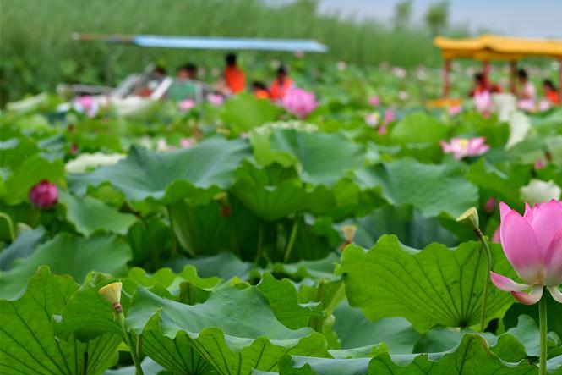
Can the hand, opened 0.2 ft, get around the pink petal at pixel (521, 247)? Reply YES or NO. Answer: YES
Need to know how long the pink petal at pixel (521, 247) is before moving on. Give it in feet. Answer: 0.4 ft
In the real world, how long is the green lotus leaf at pixel (167, 171), in feet? Answer: 1.5 ft
closer to camera: the pink petal at pixel (521, 247) or the green lotus leaf at pixel (167, 171)? Answer: the pink petal
